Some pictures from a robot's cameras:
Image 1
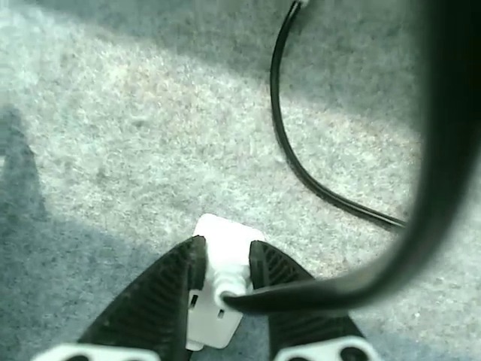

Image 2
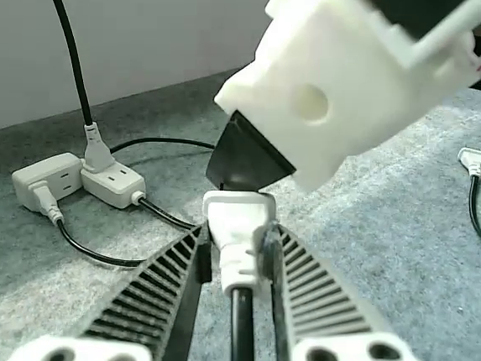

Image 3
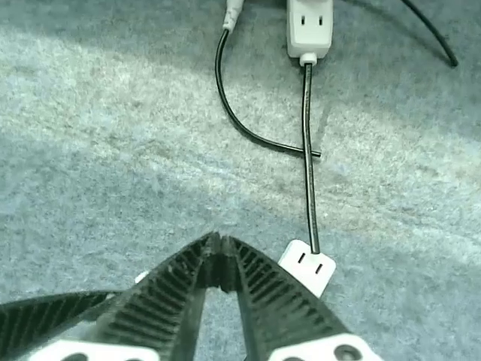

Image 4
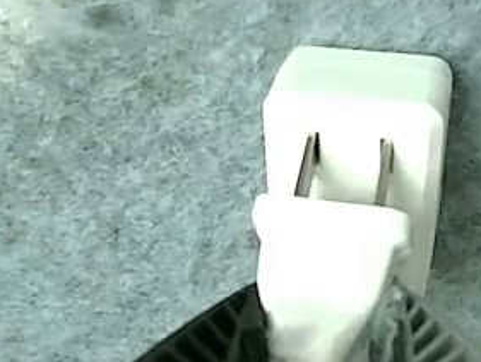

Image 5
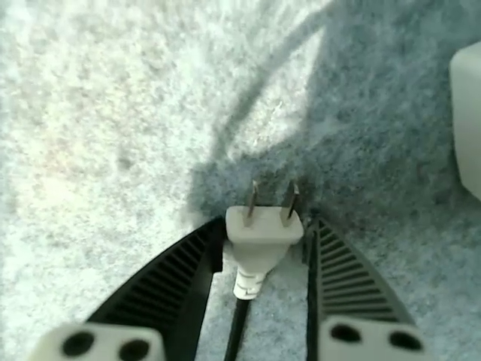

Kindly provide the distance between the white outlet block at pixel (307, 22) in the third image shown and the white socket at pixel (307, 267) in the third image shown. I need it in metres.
0.157m

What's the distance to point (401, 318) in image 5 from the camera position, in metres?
0.080m

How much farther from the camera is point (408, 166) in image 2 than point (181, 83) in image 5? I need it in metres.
0.282m

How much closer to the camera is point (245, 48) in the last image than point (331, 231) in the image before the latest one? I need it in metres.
0.039m

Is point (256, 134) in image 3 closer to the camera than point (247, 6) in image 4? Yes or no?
no

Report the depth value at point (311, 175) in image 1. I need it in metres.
0.141m

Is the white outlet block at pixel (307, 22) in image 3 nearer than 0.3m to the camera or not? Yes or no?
yes

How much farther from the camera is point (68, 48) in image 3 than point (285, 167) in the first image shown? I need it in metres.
0.096m

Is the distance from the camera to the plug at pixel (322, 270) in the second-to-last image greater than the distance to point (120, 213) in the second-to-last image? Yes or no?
no

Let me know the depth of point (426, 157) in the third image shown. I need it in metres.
0.234m

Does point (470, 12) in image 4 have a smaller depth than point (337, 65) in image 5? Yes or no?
no

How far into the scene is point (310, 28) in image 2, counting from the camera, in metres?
0.086m

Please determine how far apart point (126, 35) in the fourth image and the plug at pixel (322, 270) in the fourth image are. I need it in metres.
0.067m

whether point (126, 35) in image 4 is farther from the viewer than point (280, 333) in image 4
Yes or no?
yes

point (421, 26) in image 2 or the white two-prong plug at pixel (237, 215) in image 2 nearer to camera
point (421, 26) in image 2

